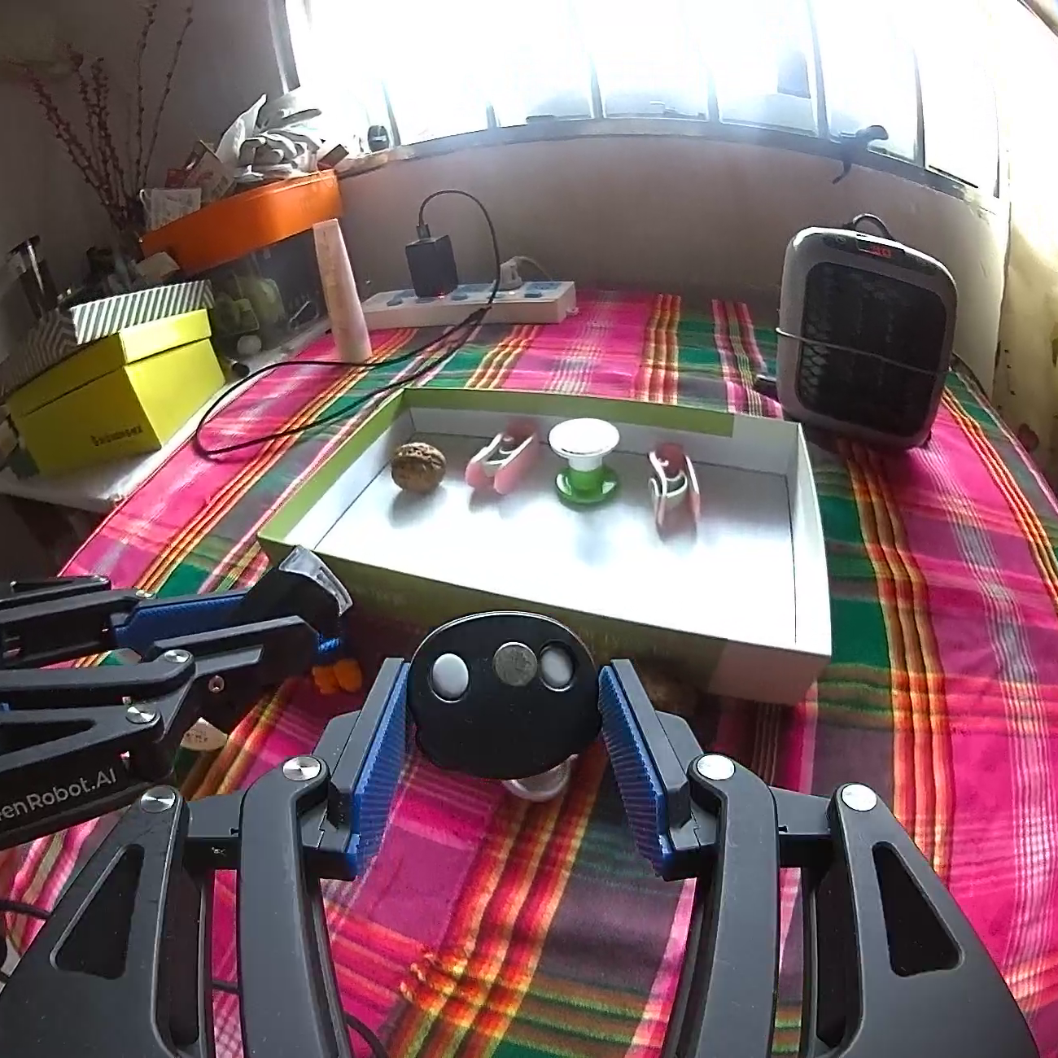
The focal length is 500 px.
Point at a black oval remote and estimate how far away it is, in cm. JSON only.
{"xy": [498, 688], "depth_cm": 11.4}
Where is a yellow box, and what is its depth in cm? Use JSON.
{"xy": [114, 402], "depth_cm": 37.3}
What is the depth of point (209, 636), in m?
0.122
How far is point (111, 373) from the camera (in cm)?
35.1
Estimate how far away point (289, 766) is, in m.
0.077
